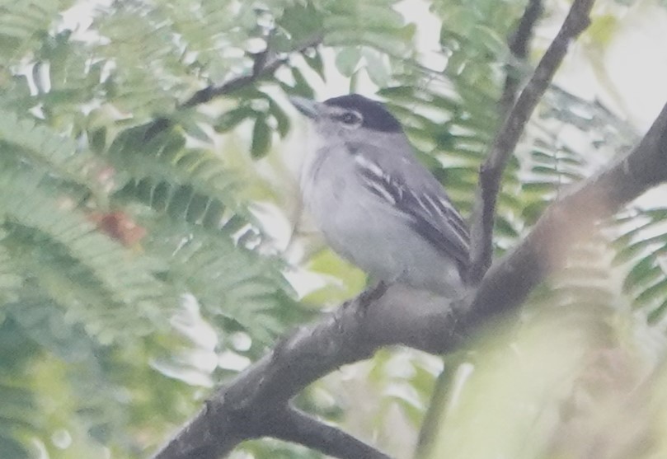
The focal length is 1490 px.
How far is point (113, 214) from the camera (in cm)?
47.4
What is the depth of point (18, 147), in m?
0.454
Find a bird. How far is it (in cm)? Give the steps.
Pixel: (379, 198)
Opposite edges: (303, 97), (452, 297)
Size in the image = sqrt((452 - 303)^2 + (297 - 97)^2) = 249 px
Physical size ≈ 11.8 cm
Distance = focal length * physical size / size in the image = 1490 * 11.8 / 249 = 70.6 cm
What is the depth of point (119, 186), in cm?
49.1
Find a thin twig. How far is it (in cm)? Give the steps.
Pixel: (256, 74)
Opposite edges: (182, 107), (321, 38)
Size in the image = sqrt((321 - 182)^2 + (107 - 38)^2) = 155 px
Physical size ≈ 5.7 cm
Distance = focal length * physical size / size in the image = 1490 * 5.7 / 155 = 54.8 cm
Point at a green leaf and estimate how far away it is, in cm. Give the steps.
Pixel: (260, 138)
Opposite edges: (257, 158), (263, 116)
Size in the image = sqrt((263 - 257)^2 + (158 - 116)^2) = 42 px
Physical size ≈ 1.7 cm
Distance = focal length * physical size / size in the image = 1490 * 1.7 / 42 = 60.3 cm
